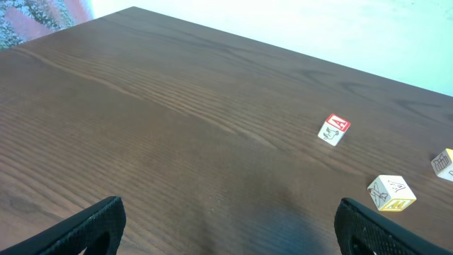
Exercise: find the lateral displacement from the fingertips to the white block at (441, 163). (Unit: mm) Digits only. Positive means left.
-299

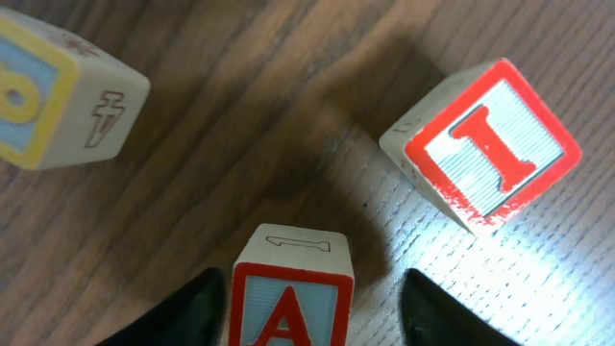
Exercise: find the lateral displacement from the fingertips to the block at (293, 277). (Unit: mm) Digits only. Use signs: + is left.
+3

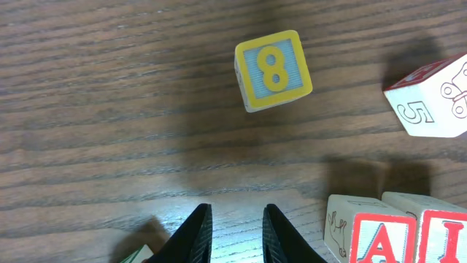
Exercise: find the lateral displacement from the fingertips to the white block at (441, 216). (Unit: mm) Digits only. Use signs: + is left.
-96

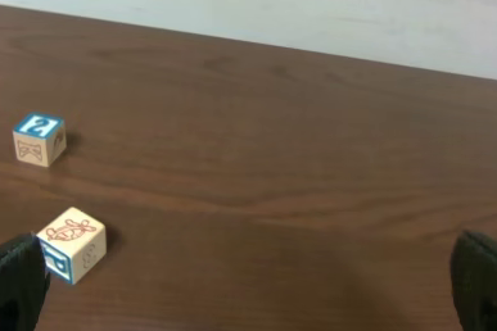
Exercise: find the lateral displacement from the fingertips to the block at (72, 236). (Unit: mm) Digits only. Use signs: + is left.
+106

